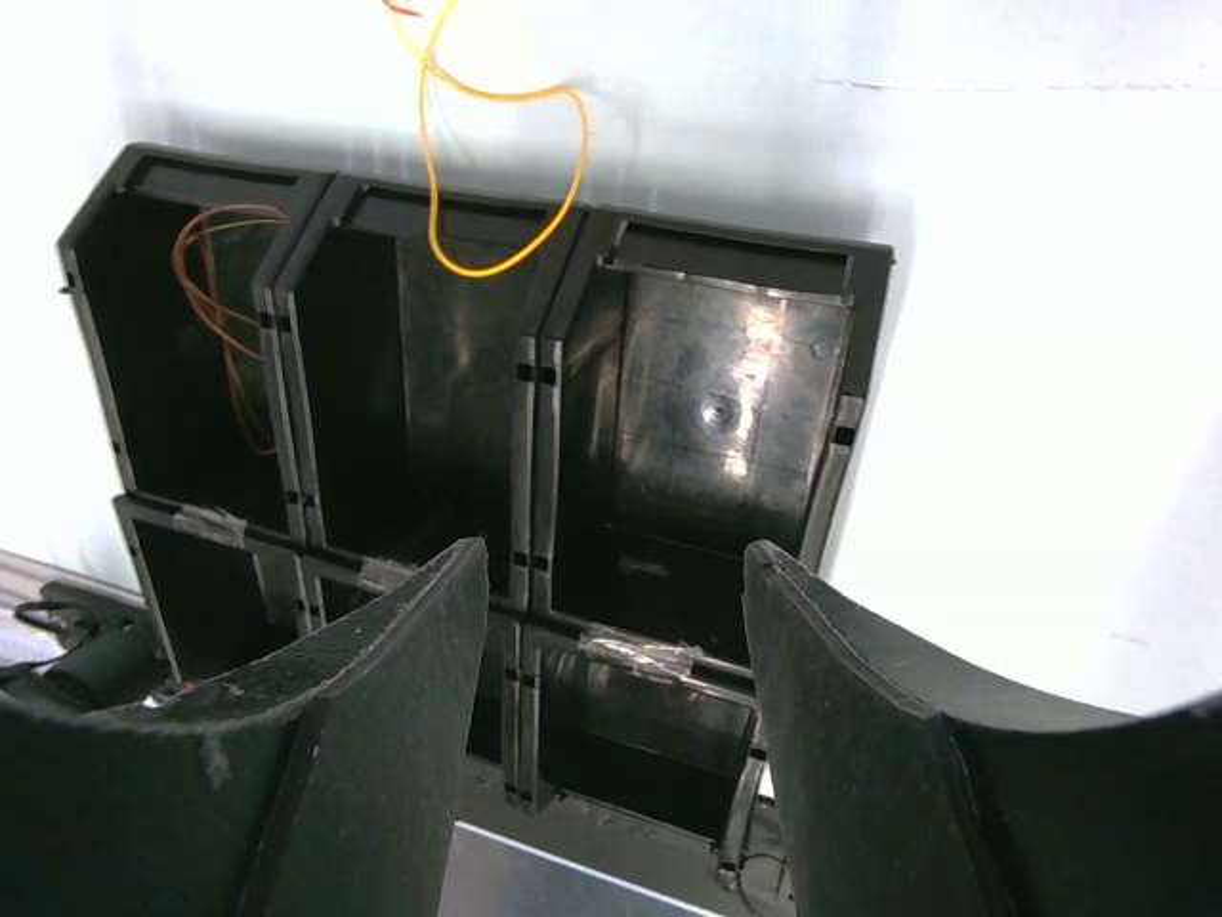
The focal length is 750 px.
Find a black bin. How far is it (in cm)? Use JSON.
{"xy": [180, 405], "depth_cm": 41.8}
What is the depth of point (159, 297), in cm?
38.9
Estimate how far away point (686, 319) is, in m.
0.34
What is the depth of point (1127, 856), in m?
0.04
